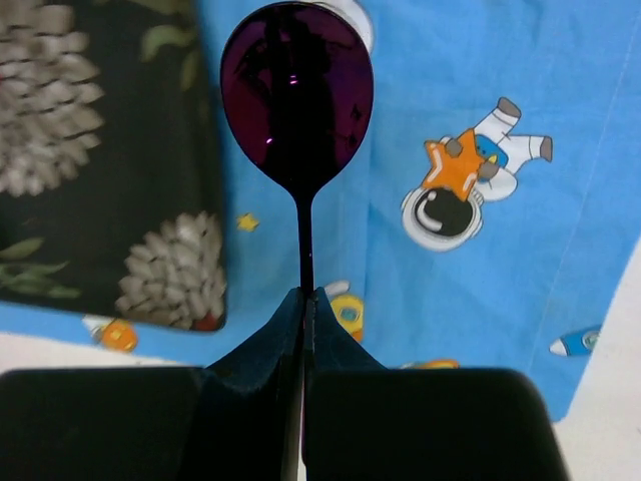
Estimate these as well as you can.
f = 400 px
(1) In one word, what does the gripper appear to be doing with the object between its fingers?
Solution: Holding
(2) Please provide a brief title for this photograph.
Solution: Gripper Holding a Shiny Spoon
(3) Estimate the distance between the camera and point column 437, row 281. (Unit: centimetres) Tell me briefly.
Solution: Maybe 21.3 centimetres.
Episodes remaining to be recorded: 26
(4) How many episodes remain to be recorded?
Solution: 26 episodes
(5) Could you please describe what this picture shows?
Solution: A black gripper holds a shiny dark purple spoon above a blue cloth printed with space-themed cartoons, beside a dark item with a floral pattern.
